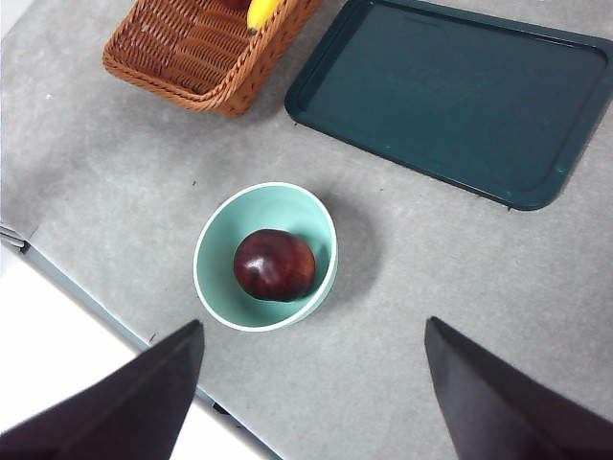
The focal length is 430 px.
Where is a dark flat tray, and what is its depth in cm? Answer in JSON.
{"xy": [450, 97], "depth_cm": 38.7}
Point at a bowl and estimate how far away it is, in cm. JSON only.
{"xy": [216, 259], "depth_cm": 35.9}
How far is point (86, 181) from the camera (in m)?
0.504
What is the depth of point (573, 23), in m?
0.376
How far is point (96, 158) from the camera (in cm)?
51.2
